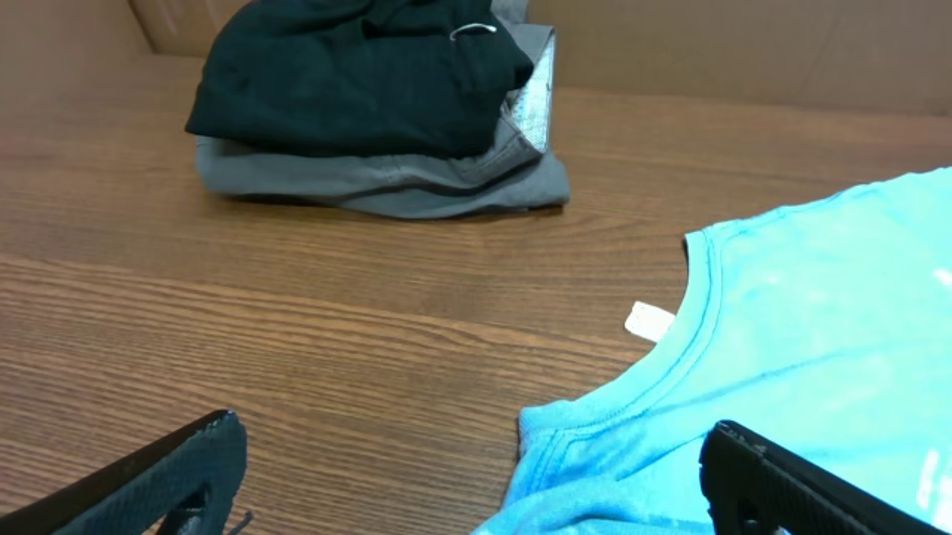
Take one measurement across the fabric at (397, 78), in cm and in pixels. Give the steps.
Actual size ≈ 21.8 cm
Edges: (203, 78), (528, 78)
Size in the image = 528 − 203 = 325 px
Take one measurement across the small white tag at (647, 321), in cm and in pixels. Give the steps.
Actual size ≈ 2.2 cm
Edges: (630, 314), (667, 329)
Size in the image = √((667 − 630)² + (329 − 314)²) = 40 px
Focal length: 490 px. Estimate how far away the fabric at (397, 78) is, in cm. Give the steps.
Depth = focal length × actual size ÷ size in the image = 490 × 21.8 ÷ 325 = 32.9 cm
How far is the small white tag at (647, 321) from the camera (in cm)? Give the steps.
Depth = focal length × actual size ÷ size in the image = 490 × 2.2 ÷ 40 = 26.9 cm
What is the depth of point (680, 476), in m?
0.212
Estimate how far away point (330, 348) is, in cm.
26.4
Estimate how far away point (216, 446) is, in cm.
8.5
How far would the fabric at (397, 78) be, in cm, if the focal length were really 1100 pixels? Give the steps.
Depth = focal length × actual size ÷ size in the image = 1100 × 21.8 ÷ 325 = 73.8 cm
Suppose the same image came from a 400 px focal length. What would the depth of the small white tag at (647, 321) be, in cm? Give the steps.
Depth = focal length × actual size ÷ size in the image = 400 × 2.2 ÷ 40 = 22.0 cm
